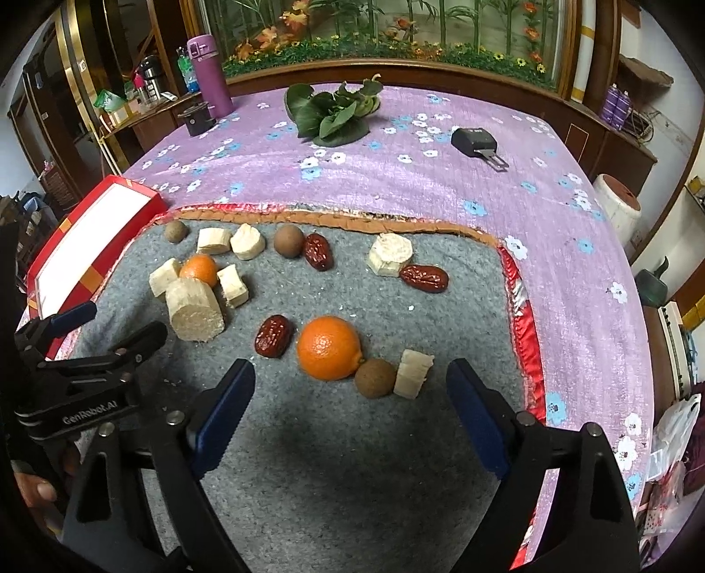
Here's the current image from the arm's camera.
Q1. depth from camera for the point at (253, 180)
In millimetres, please.
A1. Depth: 284 mm.

Q2. Distance to the point at (472, 449) exceeds distance to the point at (177, 457) by how much? In millimetres, please.
A2. Something like 70 mm.

Q3. Does the point at (385, 355) appear closer to the camera than the point at (319, 62) in this picture? Yes or no?
A3. yes

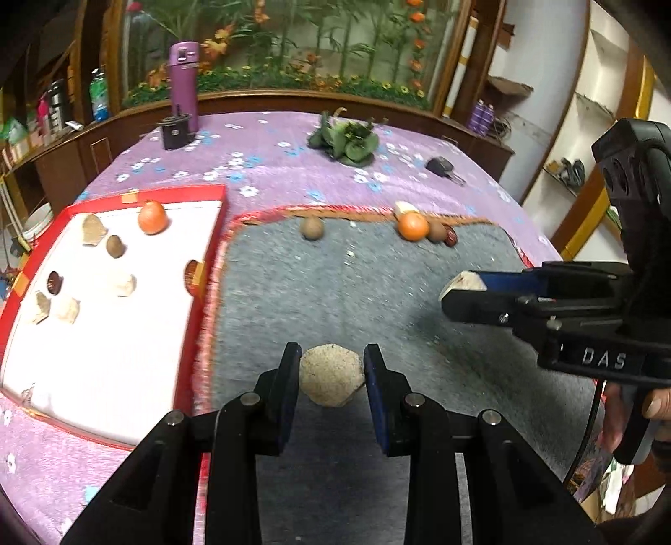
Q4. depth from camera for the point at (519, 169)
In millimetres, please.
A4. Depth: 1251 mm.

Q5. Distance to the point at (246, 88) exceeds distance to the point at (378, 216) by how much? In millimetres, please.
A5. Something like 662 mm.

Q6. Does the point at (415, 432) appear closer to the camera than the point at (399, 286) in this picture? Yes or no?
A6. yes

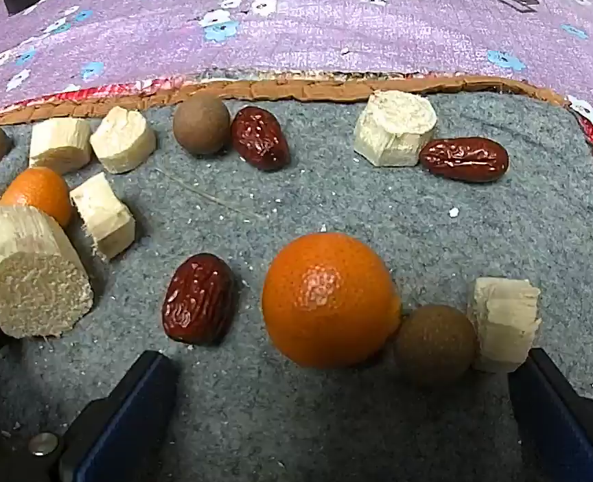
Q7. depth from camera for the point at (500, 452)
In millimetres, please.
A7. Depth: 92 mm.

Q8. Distance to the point at (112, 12) exceeds distance to the point at (548, 446) by how much? In millimetres, please.
A8. Something like 228 mm.

Q9. Does the point at (559, 107) appear closer to the camera than the point at (307, 296) in this picture? Yes or no?
A9. no

